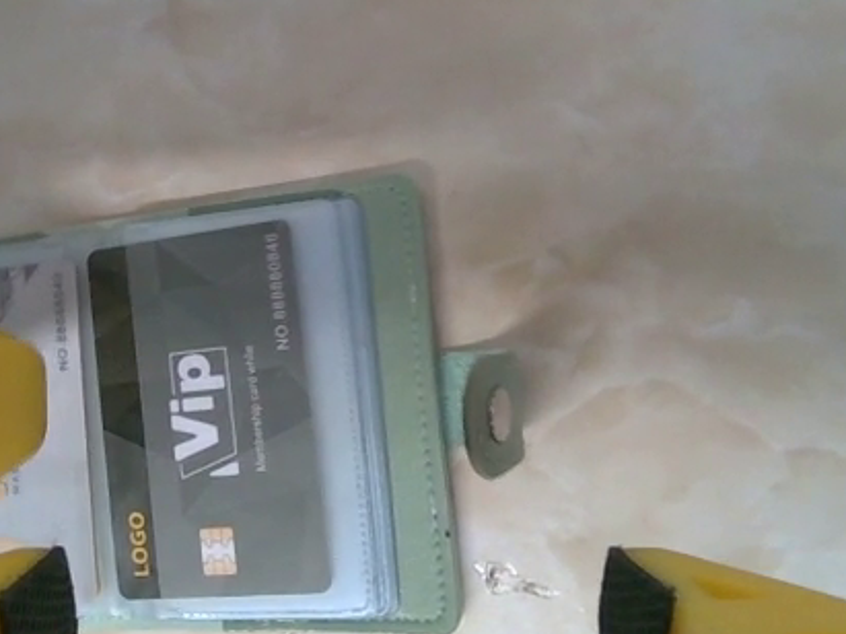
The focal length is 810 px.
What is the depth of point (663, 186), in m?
0.175
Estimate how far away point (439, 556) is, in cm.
18.0
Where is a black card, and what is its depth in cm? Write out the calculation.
Pixel: (217, 495)
Edge pixels: (190, 234), (226, 595)
Size in pixels = √((226 - 190)² + (595 - 234)²) = 363 px
True size ≈ 8.7 cm
Distance from the camera = focal length · true size / size in pixels = 810 · 8.7 / 363 = 19.4 cm
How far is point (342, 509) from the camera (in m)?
0.184
